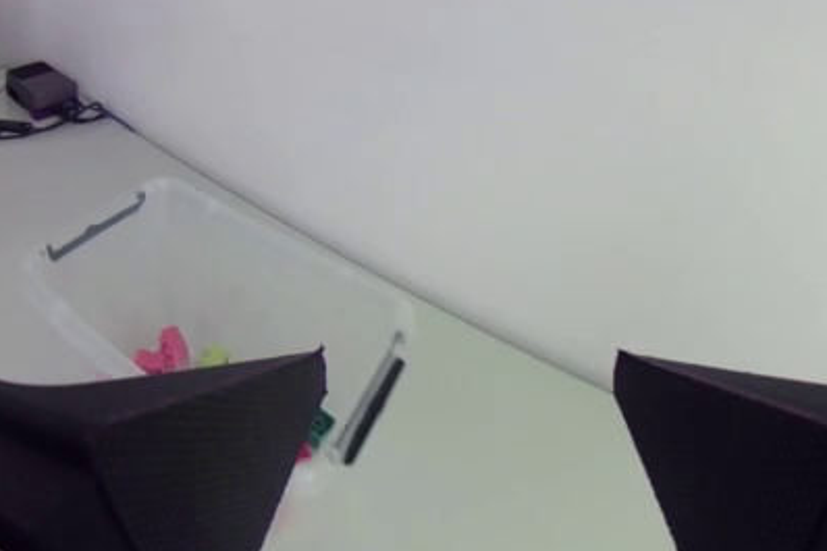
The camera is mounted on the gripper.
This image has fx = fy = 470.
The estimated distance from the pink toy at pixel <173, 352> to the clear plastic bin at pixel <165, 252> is 10 cm.
